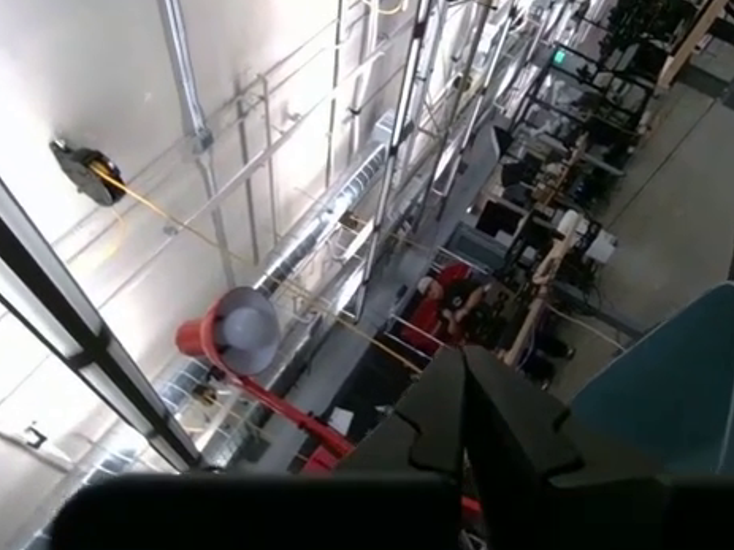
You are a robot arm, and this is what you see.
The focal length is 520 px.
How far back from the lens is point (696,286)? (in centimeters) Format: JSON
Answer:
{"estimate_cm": 267.7}
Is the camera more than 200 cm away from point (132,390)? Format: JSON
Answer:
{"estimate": true}
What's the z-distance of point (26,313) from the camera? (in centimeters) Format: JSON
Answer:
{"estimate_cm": 203.9}
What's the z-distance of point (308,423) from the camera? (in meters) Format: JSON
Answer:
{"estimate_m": 0.751}
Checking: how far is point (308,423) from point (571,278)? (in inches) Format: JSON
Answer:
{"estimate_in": 110.3}
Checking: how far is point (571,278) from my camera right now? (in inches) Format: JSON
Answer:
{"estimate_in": 125.0}
